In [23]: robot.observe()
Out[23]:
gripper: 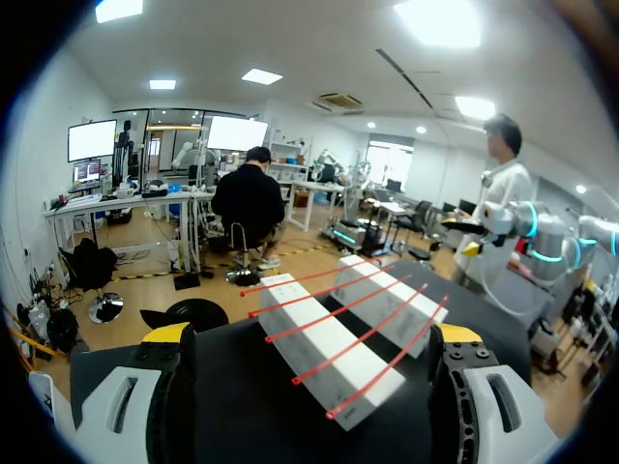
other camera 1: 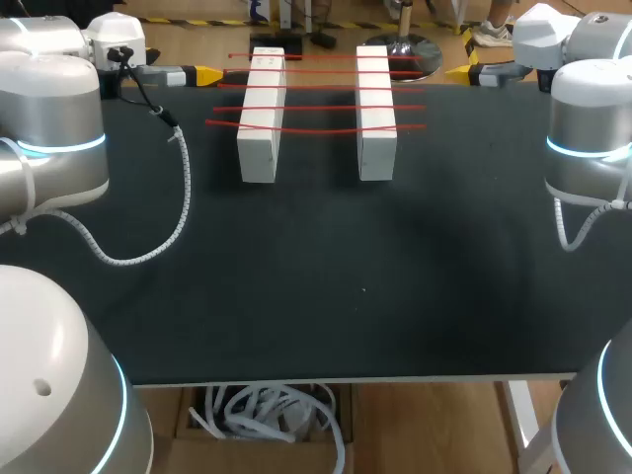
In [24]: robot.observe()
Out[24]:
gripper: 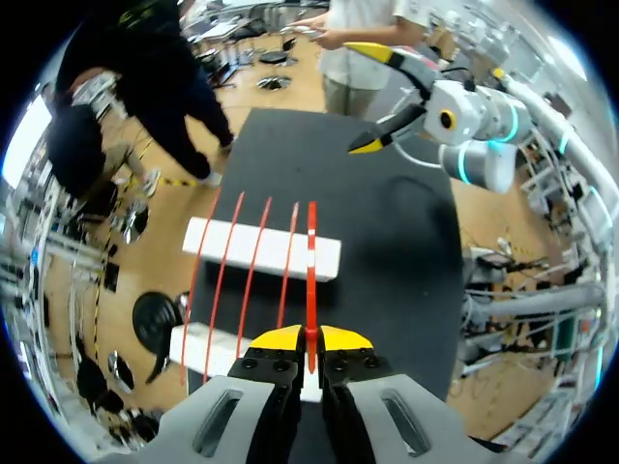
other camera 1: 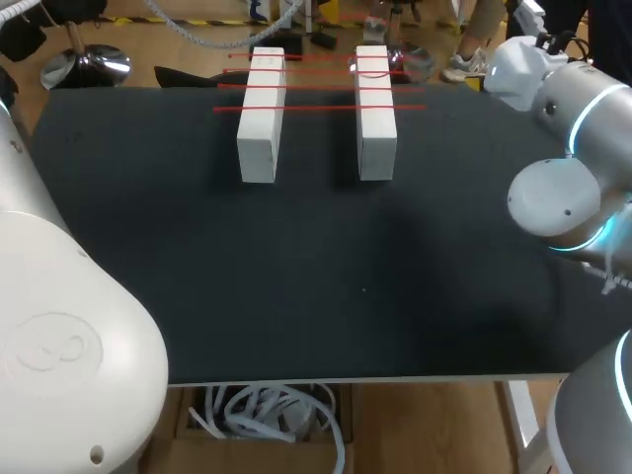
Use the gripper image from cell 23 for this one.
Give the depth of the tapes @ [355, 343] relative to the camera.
Roughly 0.24m from the viewpoint.
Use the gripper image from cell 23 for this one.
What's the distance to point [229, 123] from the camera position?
Approximately 1.72m.
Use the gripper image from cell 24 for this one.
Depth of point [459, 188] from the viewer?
It's roughly 1.57m from the lens.
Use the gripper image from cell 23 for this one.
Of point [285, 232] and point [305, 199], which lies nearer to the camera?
Point [285, 232].
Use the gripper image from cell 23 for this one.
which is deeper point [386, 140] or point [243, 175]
Point [386, 140], I'd say.
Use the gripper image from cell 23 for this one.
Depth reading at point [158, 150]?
Maybe 3.82m.
